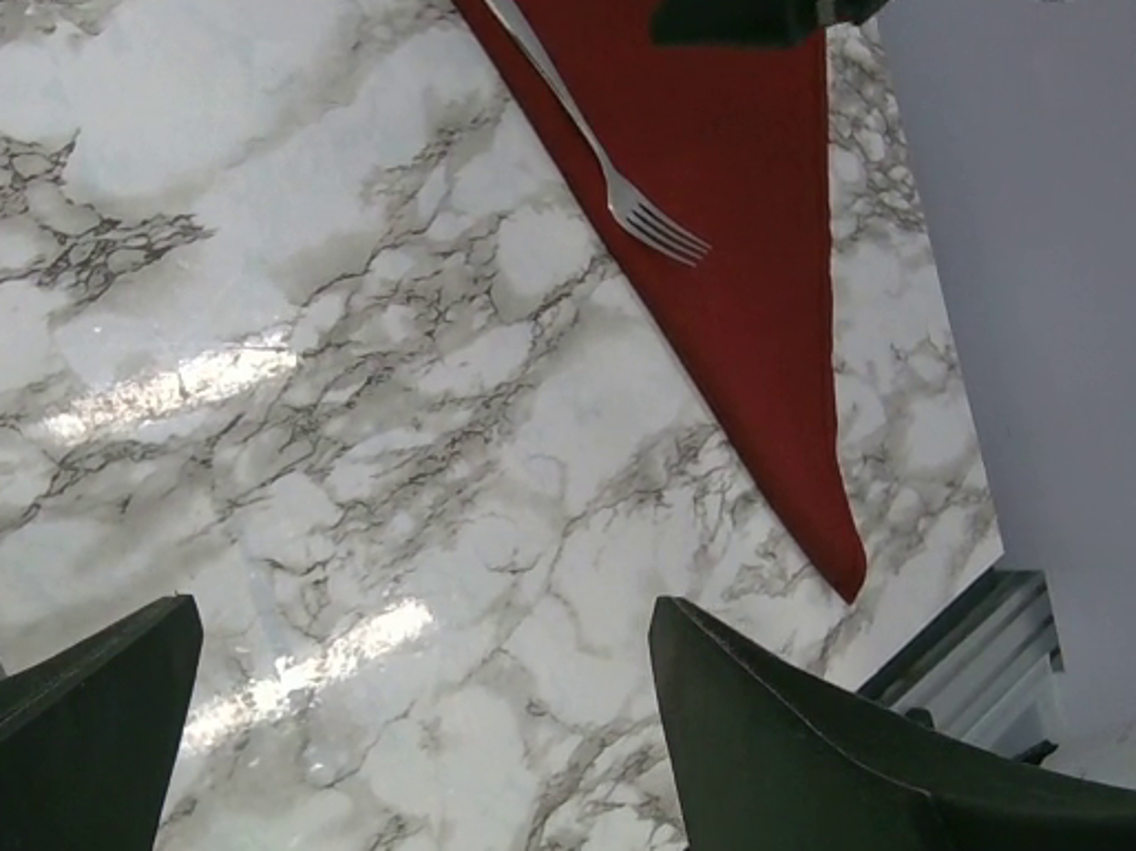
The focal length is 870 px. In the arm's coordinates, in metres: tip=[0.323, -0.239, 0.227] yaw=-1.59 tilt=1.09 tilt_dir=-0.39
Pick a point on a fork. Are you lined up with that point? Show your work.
Fork: pixel (637, 215)
Going straight down, the gripper lands at: (128, 607)
Offset right in the picture ≈ 0.258 m
Offset up in the picture ≈ 0.210 m
Picture right, in the arm's axes = (cos(yaw), sin(yaw)) = (cos(-1.59), sin(-1.59)) = (-0.019, -1.000)
Picture up, in the arm's axes = (-sin(yaw), cos(yaw)) = (1.000, -0.019)
Move = offset right × picture right + offset up × picture up = 0.258 × (-0.019, -1.000) + 0.210 × (1.000, -0.019) = (0.205, -0.262) m
Goal = tip + move = (0.323, -0.239) + (0.205, -0.262) = (0.528, -0.501) m
Distance to move = √(0.205² + (-0.262)²) = 0.333 m
Lined up (within 0.02 m)? 0.333 ≥ 0.02, so no
